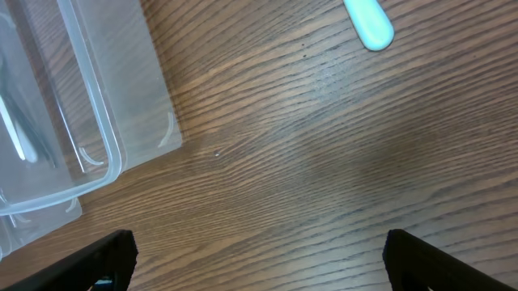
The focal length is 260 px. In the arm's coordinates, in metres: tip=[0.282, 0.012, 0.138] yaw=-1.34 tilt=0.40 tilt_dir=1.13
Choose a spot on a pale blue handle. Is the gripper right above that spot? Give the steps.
Pale blue handle: pixel (368, 23)
Where the gripper would land: (310, 155)
Gap right in the image ≈ 0.040 m
Gap up in the image ≈ 0.106 m
Image right, in the arm's axes = (cos(yaw), sin(yaw)) = (cos(-1.34), sin(-1.34)) = (0.229, -0.973)
Image up, in the arm's axes = (-sin(yaw), cos(yaw)) = (0.973, 0.229)
Move = gap right · image right + gap up · image up = 0.040 · (0.229, -0.973) + 0.106 · (0.973, 0.229) = (0.112, -0.015) m
New position = tip + move = (0.282, 0.012) + (0.112, -0.015) = (0.394, -0.003) m
Length of the move = √(0.112² + (-0.015)²) = 0.113 m
Lined up (within 0.02 m)? 0.113 ≥ 0.02, so no
